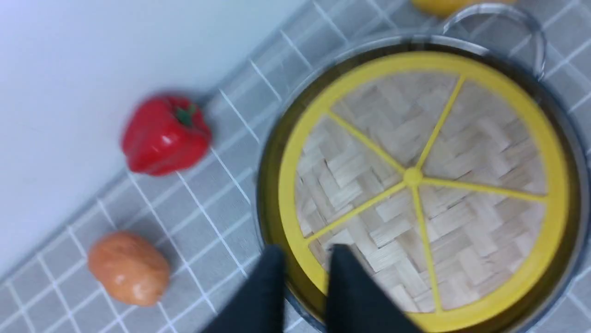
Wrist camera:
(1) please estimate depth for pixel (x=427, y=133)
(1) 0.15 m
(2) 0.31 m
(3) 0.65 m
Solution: (2)
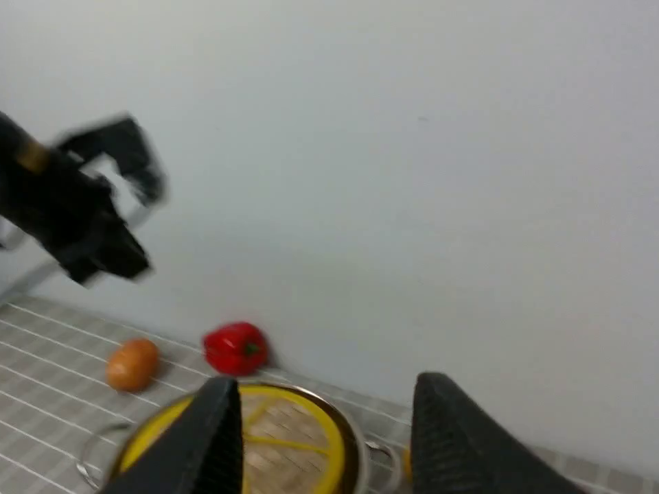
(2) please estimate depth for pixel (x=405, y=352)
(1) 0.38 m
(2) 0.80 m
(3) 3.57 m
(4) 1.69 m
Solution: (2)
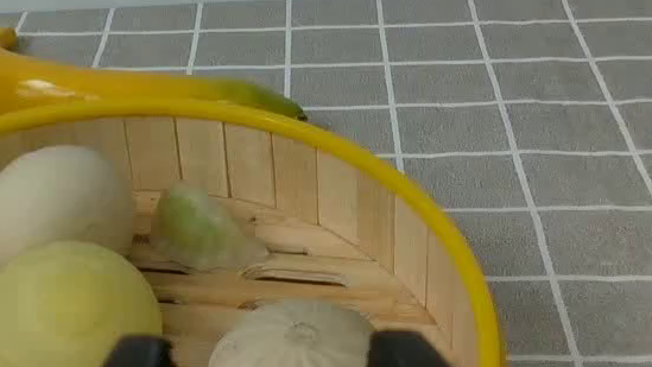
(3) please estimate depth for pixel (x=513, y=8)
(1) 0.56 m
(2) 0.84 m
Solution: (1)
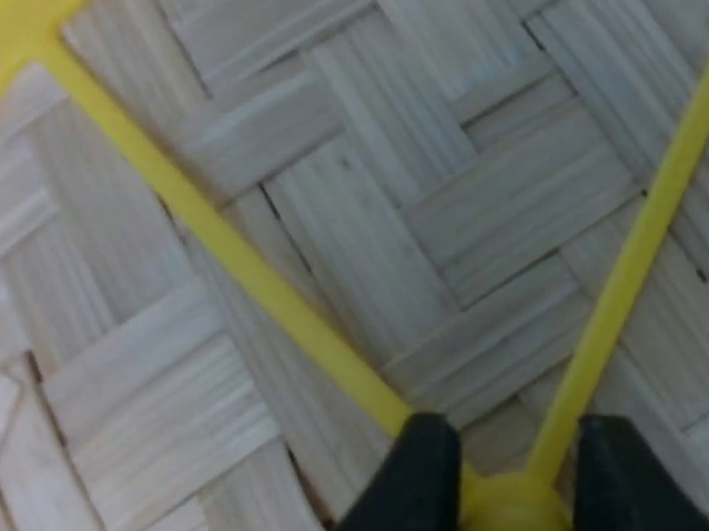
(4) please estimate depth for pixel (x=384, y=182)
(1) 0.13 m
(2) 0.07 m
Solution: (1)
